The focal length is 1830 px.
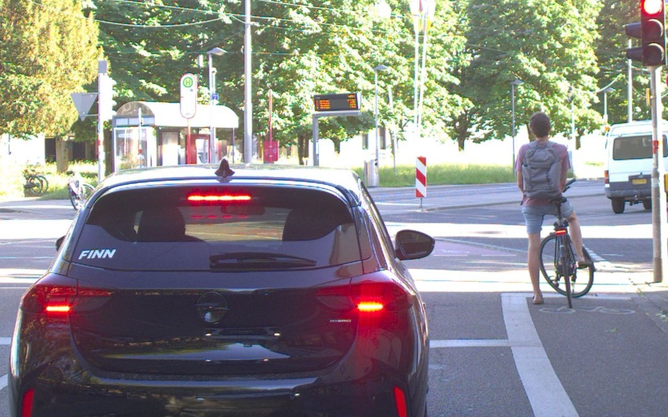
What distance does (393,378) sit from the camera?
7043 mm

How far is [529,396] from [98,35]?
175 ft

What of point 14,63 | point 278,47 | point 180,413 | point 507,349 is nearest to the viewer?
point 180,413

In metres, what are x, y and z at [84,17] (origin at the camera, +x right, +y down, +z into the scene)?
(-8.66, -6.59, 63.49)

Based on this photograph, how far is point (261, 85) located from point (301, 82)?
1.77 metres

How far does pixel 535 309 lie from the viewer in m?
17.5

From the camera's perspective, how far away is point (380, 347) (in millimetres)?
7025

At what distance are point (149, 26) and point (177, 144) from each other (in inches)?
622

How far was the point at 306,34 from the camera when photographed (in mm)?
78059

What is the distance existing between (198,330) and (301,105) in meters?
69.4

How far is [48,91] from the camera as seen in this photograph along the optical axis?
63205 mm

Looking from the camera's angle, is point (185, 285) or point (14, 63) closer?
point (185, 285)

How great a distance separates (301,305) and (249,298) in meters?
0.20

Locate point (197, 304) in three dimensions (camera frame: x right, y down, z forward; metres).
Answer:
(-0.52, 0.36, 6.92)

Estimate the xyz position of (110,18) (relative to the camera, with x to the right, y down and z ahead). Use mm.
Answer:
(-7886, -6663, 64607)

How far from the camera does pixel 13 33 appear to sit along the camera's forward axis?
64.7 meters

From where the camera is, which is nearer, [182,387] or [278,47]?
[182,387]

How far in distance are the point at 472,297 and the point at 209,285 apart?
1190 cm

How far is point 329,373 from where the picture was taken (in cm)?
695

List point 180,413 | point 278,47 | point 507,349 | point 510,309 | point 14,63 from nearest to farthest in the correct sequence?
point 180,413 < point 507,349 < point 510,309 < point 14,63 < point 278,47

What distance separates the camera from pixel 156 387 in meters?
6.95

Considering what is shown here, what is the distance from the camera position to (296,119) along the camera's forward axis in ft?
247

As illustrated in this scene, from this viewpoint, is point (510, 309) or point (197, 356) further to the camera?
point (510, 309)
